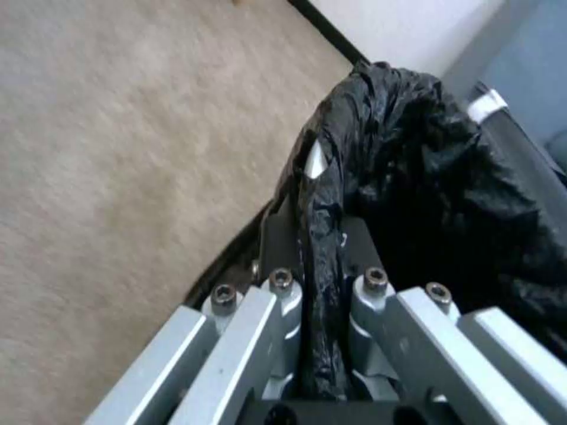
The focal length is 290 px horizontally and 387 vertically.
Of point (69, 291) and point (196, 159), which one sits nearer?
point (69, 291)

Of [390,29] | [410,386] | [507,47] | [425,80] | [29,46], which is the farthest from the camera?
[390,29]

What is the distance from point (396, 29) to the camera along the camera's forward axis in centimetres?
115.6

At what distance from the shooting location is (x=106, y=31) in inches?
19.81

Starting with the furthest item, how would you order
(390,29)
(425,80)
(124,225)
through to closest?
1. (390,29)
2. (124,225)
3. (425,80)

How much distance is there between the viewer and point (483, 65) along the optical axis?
106.0 centimetres

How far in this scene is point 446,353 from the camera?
6.1 cm

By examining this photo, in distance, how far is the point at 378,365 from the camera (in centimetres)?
8.8

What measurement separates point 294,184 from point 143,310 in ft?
0.963

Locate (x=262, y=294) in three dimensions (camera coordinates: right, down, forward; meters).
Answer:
(-0.006, 0.018, 0.082)

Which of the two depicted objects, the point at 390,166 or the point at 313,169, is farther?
the point at 390,166

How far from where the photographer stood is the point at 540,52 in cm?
100.0

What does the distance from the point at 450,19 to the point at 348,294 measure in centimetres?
134.0

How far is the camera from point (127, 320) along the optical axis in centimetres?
32.7

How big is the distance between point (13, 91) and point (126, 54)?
0.596 ft

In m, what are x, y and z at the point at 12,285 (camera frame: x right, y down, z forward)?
(-0.269, 0.055, 0.283)

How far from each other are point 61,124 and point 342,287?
0.442 metres

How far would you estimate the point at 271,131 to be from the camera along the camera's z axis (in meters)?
0.661

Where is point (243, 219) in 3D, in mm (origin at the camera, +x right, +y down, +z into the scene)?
(-71, 10, 495)

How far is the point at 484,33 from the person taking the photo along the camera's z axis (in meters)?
1.106

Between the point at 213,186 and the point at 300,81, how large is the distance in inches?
19.38

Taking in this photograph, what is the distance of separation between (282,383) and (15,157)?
0.406m

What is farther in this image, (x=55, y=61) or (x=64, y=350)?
(x=55, y=61)
